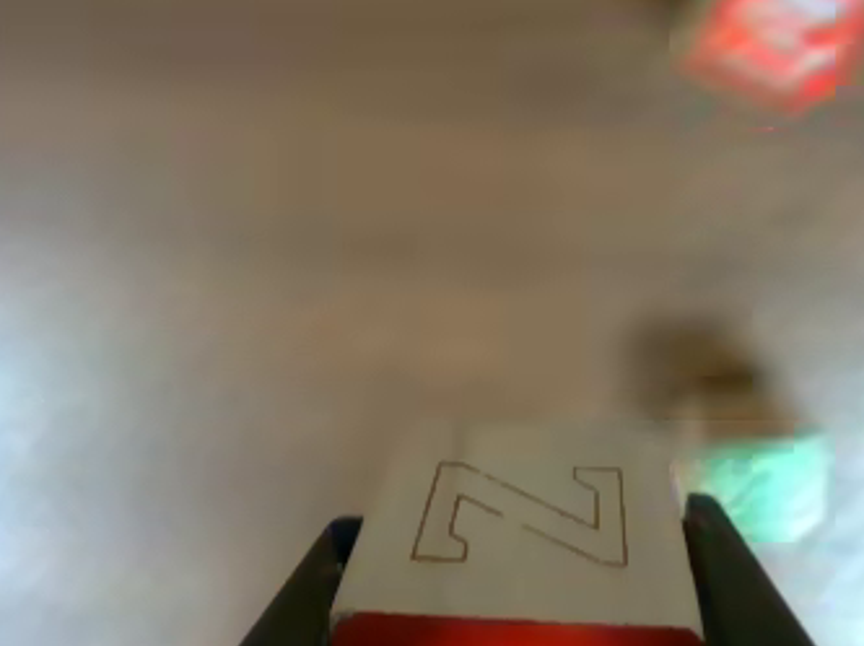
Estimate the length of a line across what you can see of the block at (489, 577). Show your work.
Physical size ≈ 3.1 cm
Edge pixels: (343, 577), (691, 577)
Apparent size = 691 - 343 = 348 px
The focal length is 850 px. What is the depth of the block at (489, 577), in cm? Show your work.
Depth = focal length * physical size / apparent size = 850 * 3.1 / 348 = 7.6 cm
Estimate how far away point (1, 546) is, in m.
0.26
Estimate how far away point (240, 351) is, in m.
0.24
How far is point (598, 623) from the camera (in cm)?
6.9
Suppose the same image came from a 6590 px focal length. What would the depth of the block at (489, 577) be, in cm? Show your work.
Depth = focal length * physical size / apparent size = 6590 * 3.1 / 348 = 58.7 cm
